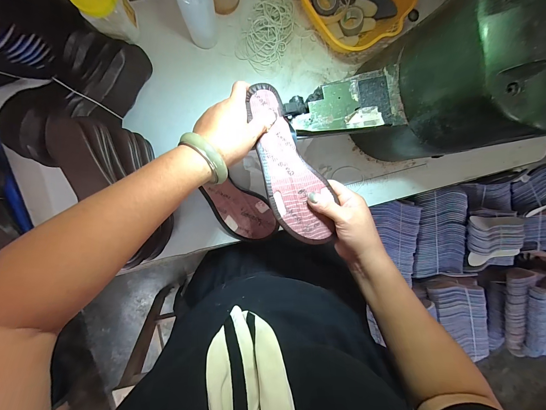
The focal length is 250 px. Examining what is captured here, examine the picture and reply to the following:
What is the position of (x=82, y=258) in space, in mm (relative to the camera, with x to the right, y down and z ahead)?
(-161, 45, 209)

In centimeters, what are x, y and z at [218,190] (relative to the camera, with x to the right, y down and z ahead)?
(-11.8, -3.1, 53.3)

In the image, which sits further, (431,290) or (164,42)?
(431,290)

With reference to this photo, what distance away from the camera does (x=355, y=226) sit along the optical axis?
317 mm

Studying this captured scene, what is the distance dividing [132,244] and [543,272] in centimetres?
177.9

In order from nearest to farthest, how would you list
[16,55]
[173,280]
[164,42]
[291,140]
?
1. [291,140]
2. [16,55]
3. [164,42]
4. [173,280]

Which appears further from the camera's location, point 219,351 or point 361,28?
point 361,28

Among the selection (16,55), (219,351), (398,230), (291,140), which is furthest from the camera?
(398,230)

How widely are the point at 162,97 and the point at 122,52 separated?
0.10m

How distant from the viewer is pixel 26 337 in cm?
18.3

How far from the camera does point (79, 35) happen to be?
1.420 ft

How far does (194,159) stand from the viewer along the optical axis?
26.7 cm

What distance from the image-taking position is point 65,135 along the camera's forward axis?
15.21 inches

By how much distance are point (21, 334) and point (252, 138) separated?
0.898 feet

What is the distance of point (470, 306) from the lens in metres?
1.11

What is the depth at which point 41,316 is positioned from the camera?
0.623 ft

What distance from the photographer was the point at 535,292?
1.12m

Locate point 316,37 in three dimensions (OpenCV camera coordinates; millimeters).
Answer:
(93, -355, 525)

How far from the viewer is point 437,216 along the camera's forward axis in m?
1.12

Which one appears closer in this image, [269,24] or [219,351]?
[219,351]

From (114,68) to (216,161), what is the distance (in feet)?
1.07

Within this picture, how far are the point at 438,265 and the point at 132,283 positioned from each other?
1491mm

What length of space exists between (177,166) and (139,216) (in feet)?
0.20
